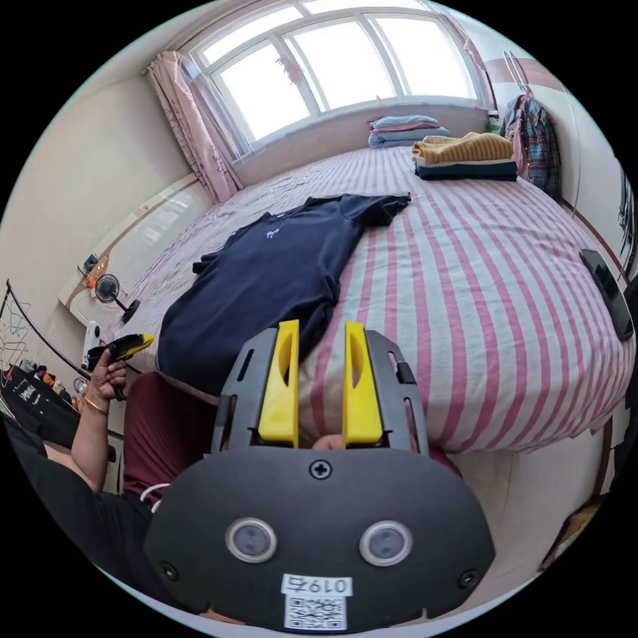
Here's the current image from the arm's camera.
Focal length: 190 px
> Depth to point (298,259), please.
35 cm
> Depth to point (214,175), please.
147 cm
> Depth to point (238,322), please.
29 cm
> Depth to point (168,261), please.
105 cm
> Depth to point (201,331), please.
32 cm
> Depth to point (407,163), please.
59 cm
